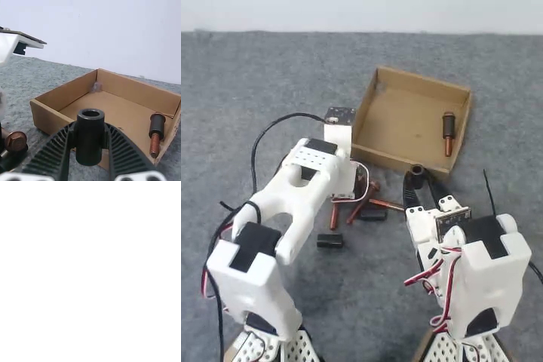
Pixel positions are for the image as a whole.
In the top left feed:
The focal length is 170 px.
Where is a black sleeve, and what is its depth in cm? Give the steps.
Location: (89, 135)
Edges: (74, 138), (105, 135)
Size in the image = √((105 − 74)² + (138 − 135)²) = 31 px
Physical size ≈ 2.2 cm
Distance from the camera = focal length × physical size / size in the image = 170 × 2.2 / 31 = 12.1 cm
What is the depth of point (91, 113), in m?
0.124
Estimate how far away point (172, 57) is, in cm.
38.6
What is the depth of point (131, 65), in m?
0.418
